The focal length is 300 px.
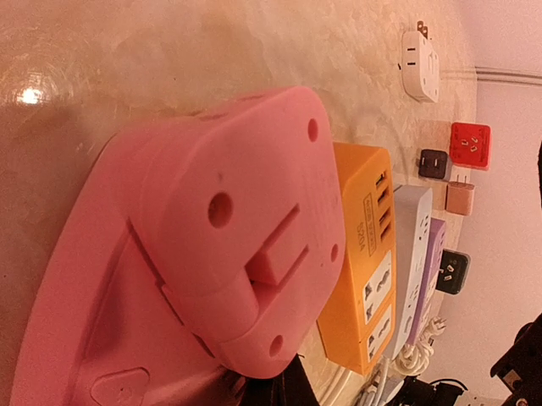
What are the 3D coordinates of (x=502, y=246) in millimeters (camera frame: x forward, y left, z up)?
(585, -573, -107)

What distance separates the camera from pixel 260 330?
61 millimetres

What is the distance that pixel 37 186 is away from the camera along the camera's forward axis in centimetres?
5.8

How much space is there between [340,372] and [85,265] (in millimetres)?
231

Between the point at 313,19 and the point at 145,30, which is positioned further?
the point at 313,19

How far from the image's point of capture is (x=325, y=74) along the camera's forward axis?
124 millimetres

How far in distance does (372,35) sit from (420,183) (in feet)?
0.49

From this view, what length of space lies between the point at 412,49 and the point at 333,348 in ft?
0.69

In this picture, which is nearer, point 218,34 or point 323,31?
point 218,34

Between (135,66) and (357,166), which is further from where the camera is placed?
(357,166)

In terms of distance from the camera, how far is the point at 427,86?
19.7 cm

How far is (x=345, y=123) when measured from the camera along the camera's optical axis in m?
0.14

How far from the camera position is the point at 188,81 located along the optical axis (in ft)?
0.27

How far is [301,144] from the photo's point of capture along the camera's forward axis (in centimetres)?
6.4

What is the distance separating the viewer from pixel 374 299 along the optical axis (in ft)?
0.47

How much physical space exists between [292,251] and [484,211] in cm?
77.3

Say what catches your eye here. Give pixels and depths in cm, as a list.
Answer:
- pink socket [212, 255]: 4.9 cm

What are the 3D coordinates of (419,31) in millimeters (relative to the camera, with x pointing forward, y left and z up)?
(180, -111, 129)
